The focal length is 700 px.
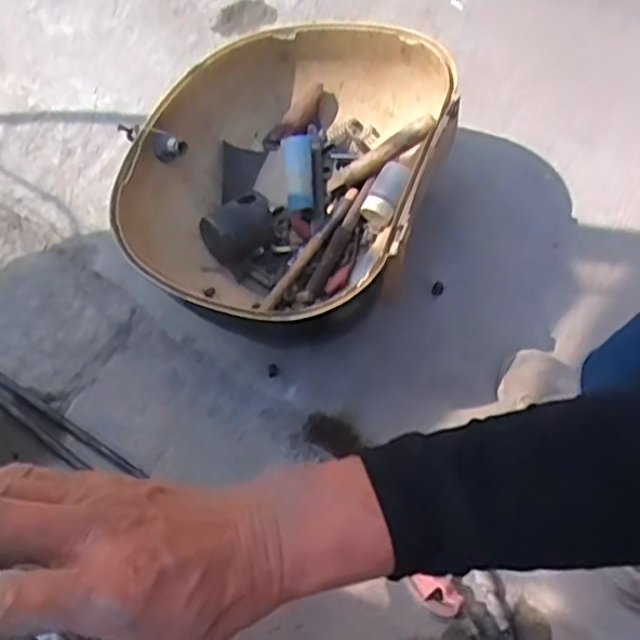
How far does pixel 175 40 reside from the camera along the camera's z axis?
104.8 cm

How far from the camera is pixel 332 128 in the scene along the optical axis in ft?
3.075

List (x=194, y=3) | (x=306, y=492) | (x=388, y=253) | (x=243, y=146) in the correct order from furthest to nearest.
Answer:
(x=194, y=3), (x=243, y=146), (x=388, y=253), (x=306, y=492)

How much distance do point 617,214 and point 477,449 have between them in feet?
2.245

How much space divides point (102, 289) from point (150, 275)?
0.582ft

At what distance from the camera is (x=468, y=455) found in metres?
0.338

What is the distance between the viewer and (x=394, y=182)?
34.27 inches

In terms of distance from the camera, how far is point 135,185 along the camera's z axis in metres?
0.775

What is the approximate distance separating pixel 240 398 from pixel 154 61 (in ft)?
1.755

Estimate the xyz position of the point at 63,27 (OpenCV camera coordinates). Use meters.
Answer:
(-0.390, -0.444, 1.060)

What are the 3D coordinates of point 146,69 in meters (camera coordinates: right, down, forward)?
(-0.249, -0.360, 1.004)

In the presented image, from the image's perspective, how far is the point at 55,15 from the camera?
3.534 feet

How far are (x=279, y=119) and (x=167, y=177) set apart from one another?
18.7 centimetres

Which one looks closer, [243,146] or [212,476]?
[212,476]

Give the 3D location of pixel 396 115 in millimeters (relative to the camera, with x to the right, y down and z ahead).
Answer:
(99, -265, 904)

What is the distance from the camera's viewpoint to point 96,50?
102.4 cm

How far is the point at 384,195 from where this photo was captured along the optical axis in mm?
829

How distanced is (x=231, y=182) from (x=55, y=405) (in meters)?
0.341

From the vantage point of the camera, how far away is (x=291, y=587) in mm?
318

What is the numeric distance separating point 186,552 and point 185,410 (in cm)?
50.1

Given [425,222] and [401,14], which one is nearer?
[425,222]

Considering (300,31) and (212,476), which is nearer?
(212,476)

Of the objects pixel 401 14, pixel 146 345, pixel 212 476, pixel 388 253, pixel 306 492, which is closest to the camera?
pixel 306 492
